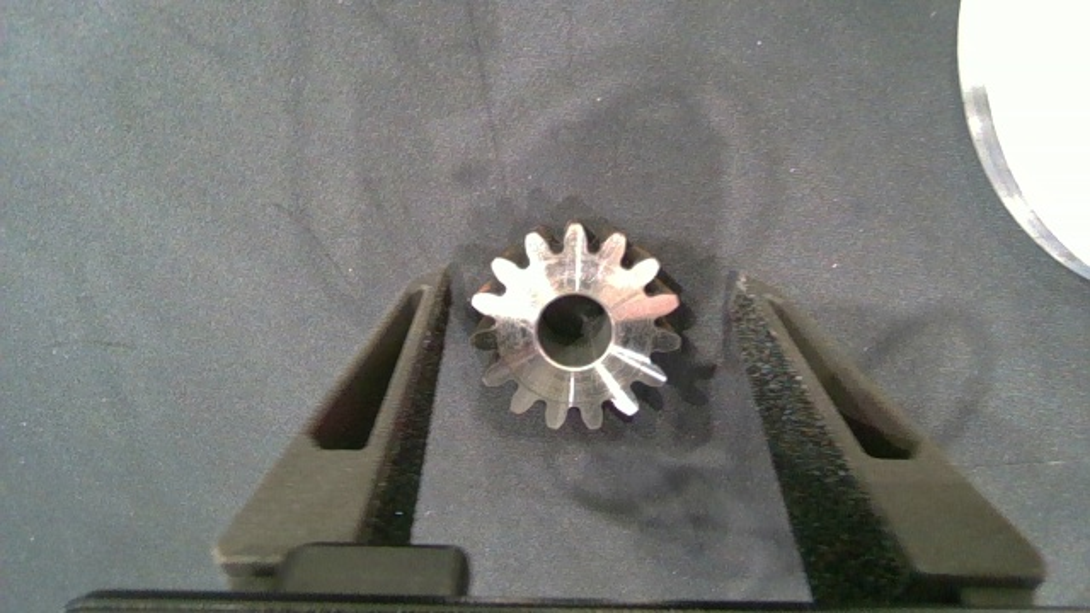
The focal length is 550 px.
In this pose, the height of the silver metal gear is 2.1 centimetres.
